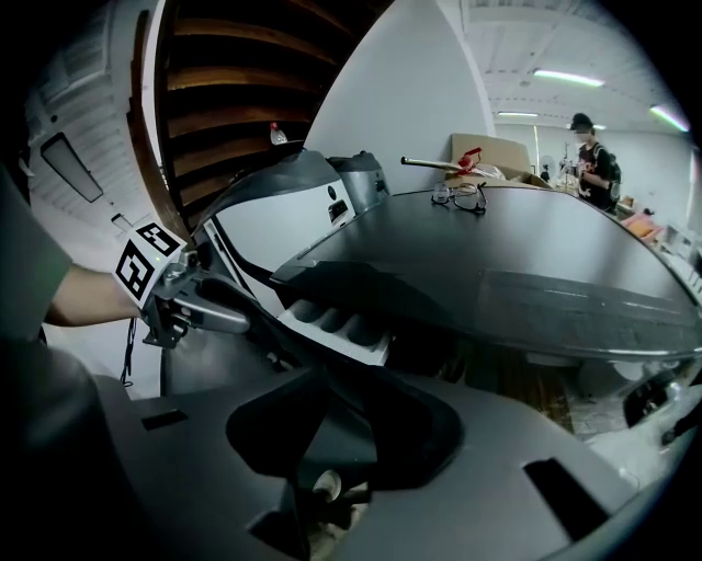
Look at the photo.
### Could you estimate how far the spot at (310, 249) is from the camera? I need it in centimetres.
28.8 centimetres

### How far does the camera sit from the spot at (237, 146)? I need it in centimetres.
91.3 centimetres

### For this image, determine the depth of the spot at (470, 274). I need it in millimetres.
117 millimetres

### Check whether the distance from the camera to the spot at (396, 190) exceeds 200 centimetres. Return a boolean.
False

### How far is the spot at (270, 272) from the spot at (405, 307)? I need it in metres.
0.488 metres

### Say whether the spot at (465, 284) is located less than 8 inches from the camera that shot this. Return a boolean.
True

